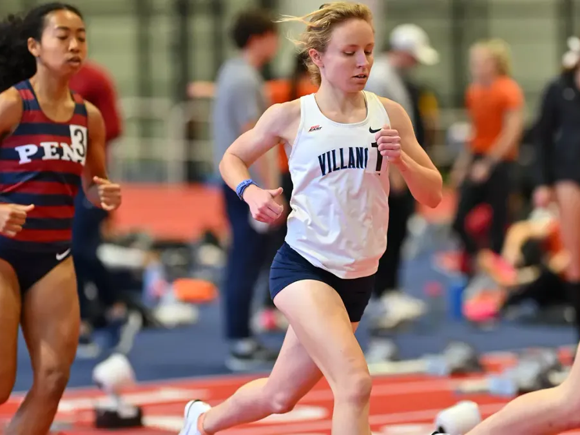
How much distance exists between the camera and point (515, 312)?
67.4 feet

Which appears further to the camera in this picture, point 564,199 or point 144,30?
point 144,30

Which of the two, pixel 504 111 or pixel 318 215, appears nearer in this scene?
pixel 318 215

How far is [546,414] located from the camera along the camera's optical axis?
8132mm

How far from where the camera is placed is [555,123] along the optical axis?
15.3 m

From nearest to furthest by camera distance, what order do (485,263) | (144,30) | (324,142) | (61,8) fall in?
1. (324,142)
2. (61,8)
3. (485,263)
4. (144,30)

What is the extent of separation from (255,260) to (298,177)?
7.46 m

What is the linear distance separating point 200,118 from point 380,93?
29.9 meters

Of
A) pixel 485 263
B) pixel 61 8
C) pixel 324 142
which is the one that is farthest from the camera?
pixel 485 263

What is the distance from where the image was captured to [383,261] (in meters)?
18.1

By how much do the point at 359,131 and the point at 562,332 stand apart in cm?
1029

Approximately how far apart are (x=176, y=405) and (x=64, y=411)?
0.77m

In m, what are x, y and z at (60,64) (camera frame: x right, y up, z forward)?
(-1.02, 0.68, 10.29)

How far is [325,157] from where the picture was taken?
8.95 metres

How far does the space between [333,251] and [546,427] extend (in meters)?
1.22

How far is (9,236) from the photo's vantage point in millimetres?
10083

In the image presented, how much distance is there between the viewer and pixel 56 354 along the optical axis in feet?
32.7

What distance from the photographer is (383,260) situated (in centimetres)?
1799

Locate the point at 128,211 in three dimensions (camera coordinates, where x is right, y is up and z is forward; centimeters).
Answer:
(-274, 10, 3928)

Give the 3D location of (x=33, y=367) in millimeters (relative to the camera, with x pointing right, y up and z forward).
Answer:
(-1113, -651, 10020)

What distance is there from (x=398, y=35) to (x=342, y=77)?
890 centimetres

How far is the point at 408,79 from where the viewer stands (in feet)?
64.4

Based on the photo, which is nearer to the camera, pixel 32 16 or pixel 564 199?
pixel 32 16
